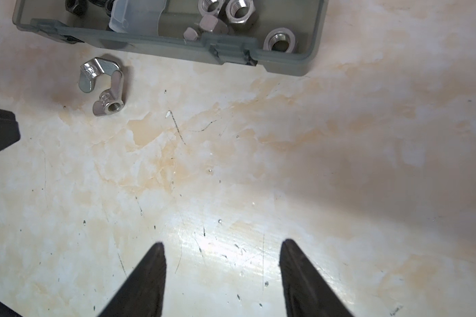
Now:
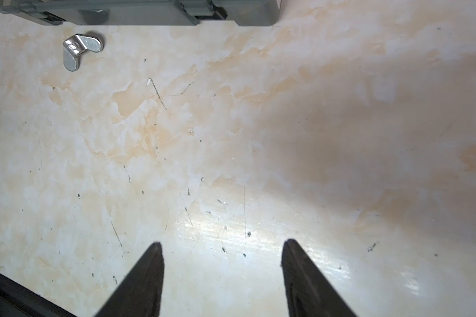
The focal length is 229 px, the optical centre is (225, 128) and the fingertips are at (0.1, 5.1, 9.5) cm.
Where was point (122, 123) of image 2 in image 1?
[137, 153]
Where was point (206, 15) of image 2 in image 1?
[239, 62]
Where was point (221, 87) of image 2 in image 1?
[245, 129]
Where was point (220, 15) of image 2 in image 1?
[252, 63]
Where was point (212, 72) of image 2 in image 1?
[236, 113]
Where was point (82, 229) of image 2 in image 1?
[85, 258]
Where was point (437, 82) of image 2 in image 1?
[466, 153]
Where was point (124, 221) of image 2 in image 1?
[133, 255]
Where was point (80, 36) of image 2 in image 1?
[99, 59]
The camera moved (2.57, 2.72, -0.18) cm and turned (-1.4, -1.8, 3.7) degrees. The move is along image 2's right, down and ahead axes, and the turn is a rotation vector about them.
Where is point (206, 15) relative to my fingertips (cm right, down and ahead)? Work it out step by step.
Match in image 1: (239, 62)
Lens distortion: small, but non-square pixels can throw off triangulation
Depth ≈ 17.0 cm
Right of the camera ≈ -1.4 cm
Down from the camera ≈ -7.8 cm
From the fingertips = (right, down, depth) − fingertips = (-1.4, -7.8, 17.0) − (0.1, 5.1, 9.5) = (-1.5, -12.9, 7.5) cm
Would closing now pinch that exact spot? no
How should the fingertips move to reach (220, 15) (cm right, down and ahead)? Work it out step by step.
Match in image 1: (252, 63)
Lens distortion: small, but non-square pixels can throw off triangulation
Depth ≈ 16.6 cm
Right of the camera ≈ -0.3 cm
Down from the camera ≈ -7.6 cm
From the fingertips = (right, down, depth) − fingertips = (-0.3, -7.6, 16.6) − (0.1, 5.1, 9.5) = (-0.4, -12.7, 7.1) cm
Would closing now pinch that exact spot? no
